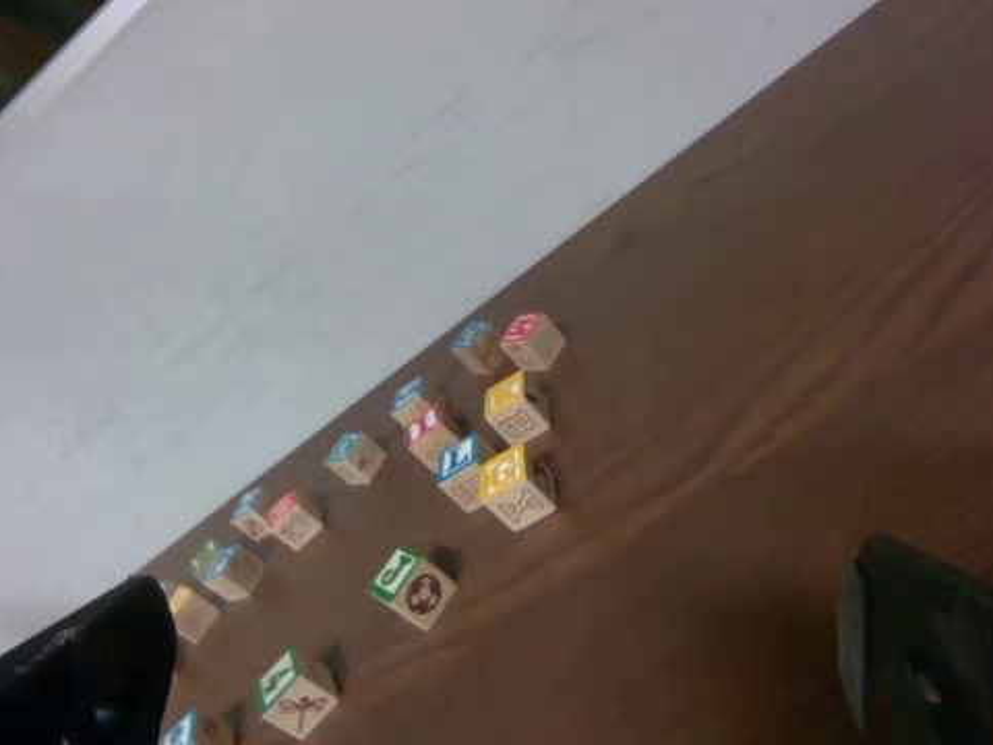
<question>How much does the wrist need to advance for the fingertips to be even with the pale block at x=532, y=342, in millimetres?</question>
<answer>Roughly 358 millimetres ahead of the tips.</answer>
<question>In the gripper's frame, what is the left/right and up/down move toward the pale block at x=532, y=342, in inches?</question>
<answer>To center the pale block at x=532, y=342 on the tool axis, the gripper moves 1.1 inches to the right and 4.1 inches down.</answer>
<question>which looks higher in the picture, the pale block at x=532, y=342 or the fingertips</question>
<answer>In the picture, the pale block at x=532, y=342 appears higher than the fingertips.</answer>
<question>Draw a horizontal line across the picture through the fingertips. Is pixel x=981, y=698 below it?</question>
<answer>Yes.</answer>
